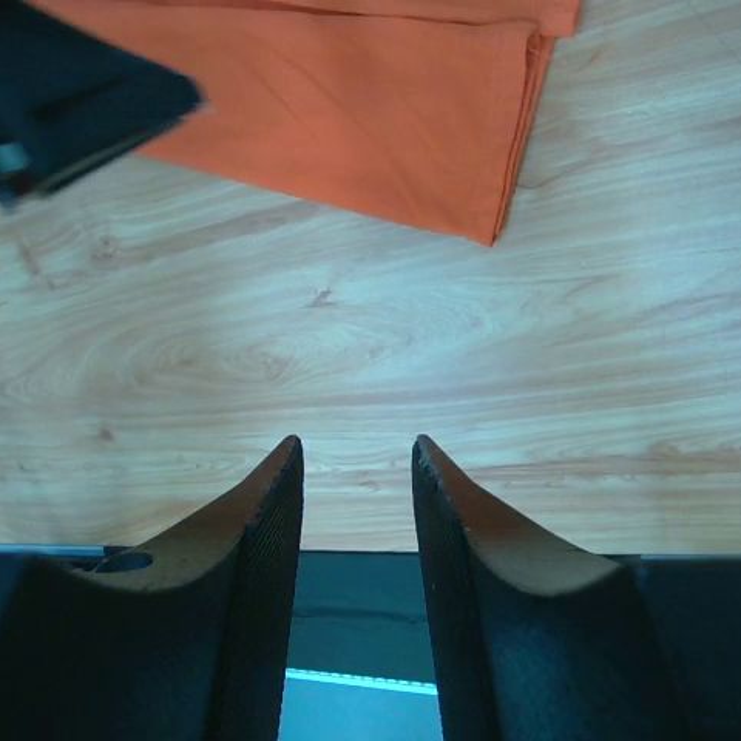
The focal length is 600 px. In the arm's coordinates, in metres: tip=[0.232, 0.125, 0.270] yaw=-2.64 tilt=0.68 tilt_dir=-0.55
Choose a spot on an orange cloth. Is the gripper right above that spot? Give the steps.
Orange cloth: at (388, 108)
Spot straight below the gripper: (512, 293)
Gap right in the image ≈ -0.083 m
Gap up in the image ≈ 0.111 m
Image right, in the arm's axes = (cos(yaw), sin(yaw)) = (cos(-2.64), sin(-2.64)) = (-0.877, -0.481)
Image up, in the arm's axes = (-sin(yaw), cos(yaw)) = (0.481, -0.877)
Move = gap right × image right + gap up × image up = -0.083 × (-0.877, -0.481) + 0.111 × (0.481, -0.877) = (0.126, -0.057) m
New position = tip + move = (0.232, 0.125) + (0.126, -0.057) = (0.358, 0.068) m
Distance to move = √(0.126² + (-0.057)²) = 0.138 m
Lined up (within 0.02 m)? 0.138 ≥ 0.02, so no
